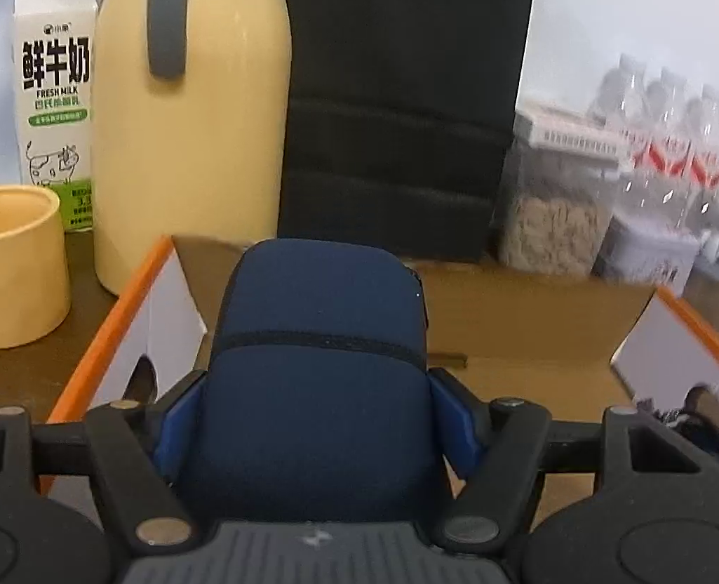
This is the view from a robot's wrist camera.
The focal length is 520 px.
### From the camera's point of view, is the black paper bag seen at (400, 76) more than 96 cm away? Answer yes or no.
No.

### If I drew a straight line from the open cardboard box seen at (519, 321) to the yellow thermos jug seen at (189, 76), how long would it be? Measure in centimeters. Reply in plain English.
Around 25.3 cm.

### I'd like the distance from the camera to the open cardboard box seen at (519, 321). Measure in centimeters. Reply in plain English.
About 33.1 cm.

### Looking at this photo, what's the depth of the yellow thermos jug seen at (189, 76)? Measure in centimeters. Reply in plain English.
26.9 cm, roughly.

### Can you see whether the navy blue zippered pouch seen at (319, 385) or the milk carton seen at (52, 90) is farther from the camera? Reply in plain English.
My answer is the milk carton.

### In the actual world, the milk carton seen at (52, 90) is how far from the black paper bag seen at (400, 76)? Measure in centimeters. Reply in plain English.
I'd say 29.1 cm.

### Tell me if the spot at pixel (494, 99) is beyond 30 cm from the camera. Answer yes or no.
Yes.

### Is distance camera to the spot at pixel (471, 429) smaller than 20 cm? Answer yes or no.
Yes.

